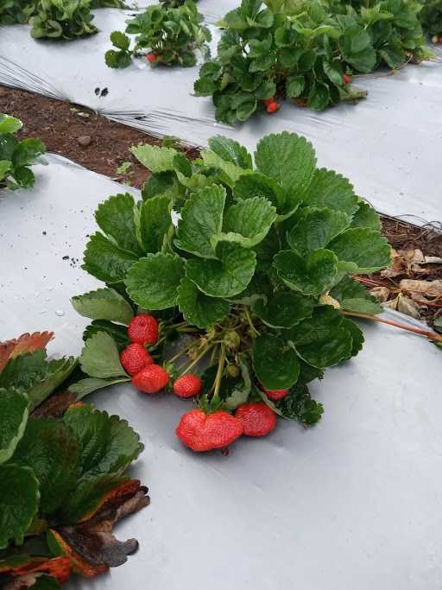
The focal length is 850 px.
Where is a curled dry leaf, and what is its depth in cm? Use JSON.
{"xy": [99, 534], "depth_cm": 62.0}
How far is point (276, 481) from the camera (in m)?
0.681
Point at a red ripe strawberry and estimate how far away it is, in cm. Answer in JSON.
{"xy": [208, 429], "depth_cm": 66.7}
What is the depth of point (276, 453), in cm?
69.8
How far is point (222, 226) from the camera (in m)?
0.667
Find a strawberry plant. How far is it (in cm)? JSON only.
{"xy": [233, 280], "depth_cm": 63.8}
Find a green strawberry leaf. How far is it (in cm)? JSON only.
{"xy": [50, 459], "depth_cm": 60.7}
